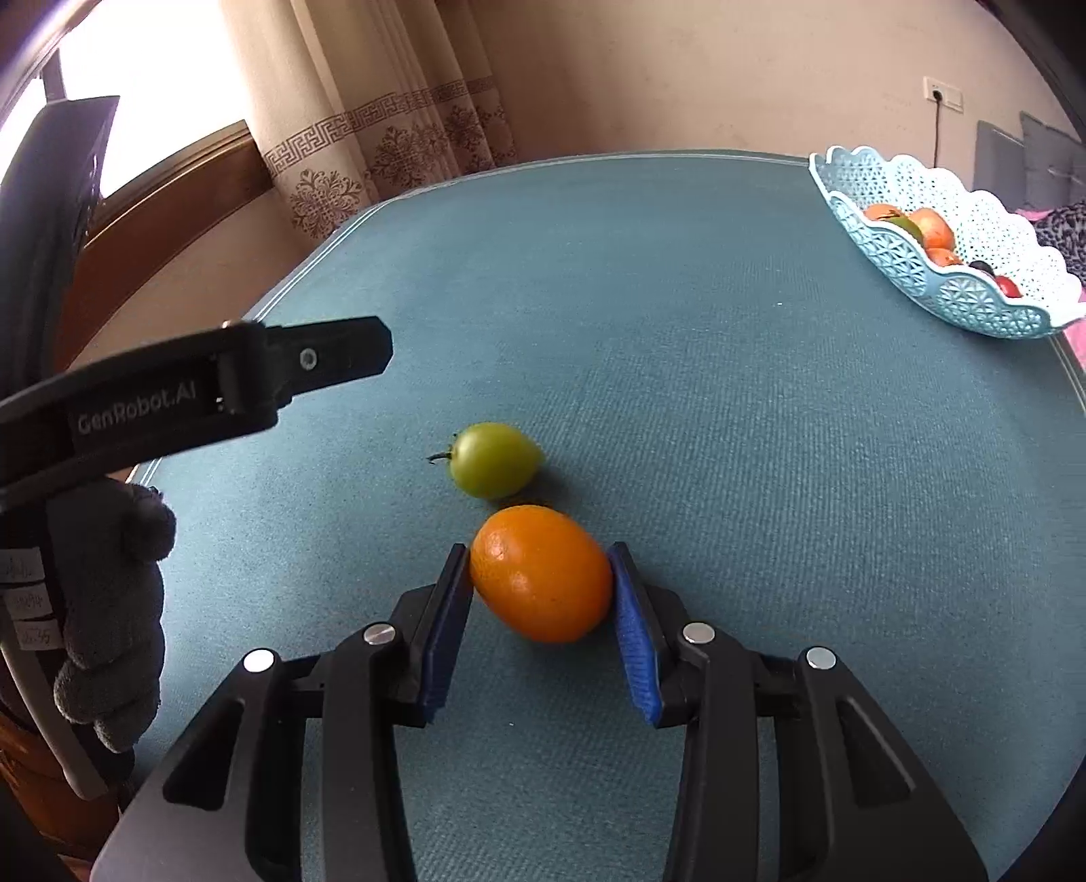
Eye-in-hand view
Question: i wonder if the green tomato at pixel column 492, row 457 is wider than 8 centimeters
(yes/no)
Answer: No.

Question: Along the viewing direction, how far away is the green tomato at pixel column 492, row 457? Answer in centimeters. A rough figure will do. Digits only.
Answer: 14

Question: Judging from the image, how far is the green tomato at pixel column 492, row 457 from the orange fruit at pixel column 541, row 574? Answer in centimeters. A rough figure will do. Digits only.
Answer: 5

